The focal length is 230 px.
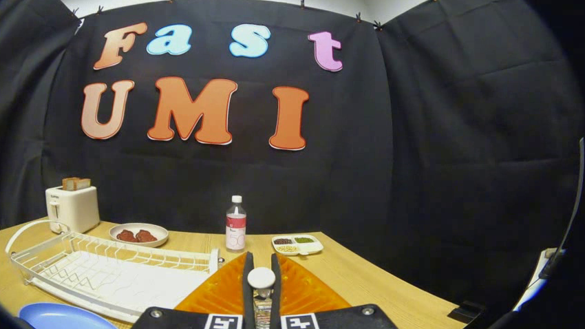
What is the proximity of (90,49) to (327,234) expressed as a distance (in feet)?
5.24

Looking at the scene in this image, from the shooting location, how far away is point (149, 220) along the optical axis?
0.74m

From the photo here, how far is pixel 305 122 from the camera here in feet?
3.06

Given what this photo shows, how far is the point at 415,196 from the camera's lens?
3.034 feet

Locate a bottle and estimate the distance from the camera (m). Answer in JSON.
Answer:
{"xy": [236, 224], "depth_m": 0.592}

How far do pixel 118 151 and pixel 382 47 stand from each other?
1.51 meters

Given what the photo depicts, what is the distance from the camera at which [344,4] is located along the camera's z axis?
1107 millimetres

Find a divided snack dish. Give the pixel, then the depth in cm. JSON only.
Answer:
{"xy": [296, 243], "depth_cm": 66.1}

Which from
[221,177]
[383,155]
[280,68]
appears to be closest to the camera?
[221,177]

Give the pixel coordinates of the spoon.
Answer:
[261, 278]

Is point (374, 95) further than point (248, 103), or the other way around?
point (374, 95)

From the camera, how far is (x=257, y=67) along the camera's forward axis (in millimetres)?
886

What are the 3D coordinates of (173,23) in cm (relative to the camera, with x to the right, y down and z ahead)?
(-55.6, -81.2, 78.2)

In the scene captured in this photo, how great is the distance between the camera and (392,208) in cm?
101.9

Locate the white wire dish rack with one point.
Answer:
[109,270]

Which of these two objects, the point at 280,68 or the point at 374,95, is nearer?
the point at 280,68

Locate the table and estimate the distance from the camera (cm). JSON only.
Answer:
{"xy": [363, 291], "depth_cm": 39.2}

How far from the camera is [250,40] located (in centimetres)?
88.4

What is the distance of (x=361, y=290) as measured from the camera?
395mm

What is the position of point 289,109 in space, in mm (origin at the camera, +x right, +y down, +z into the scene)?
(-9, -264, 916)

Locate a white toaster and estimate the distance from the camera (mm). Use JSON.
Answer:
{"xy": [73, 206], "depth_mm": 409}

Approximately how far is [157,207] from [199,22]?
1.01 metres

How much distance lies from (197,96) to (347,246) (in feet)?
3.28
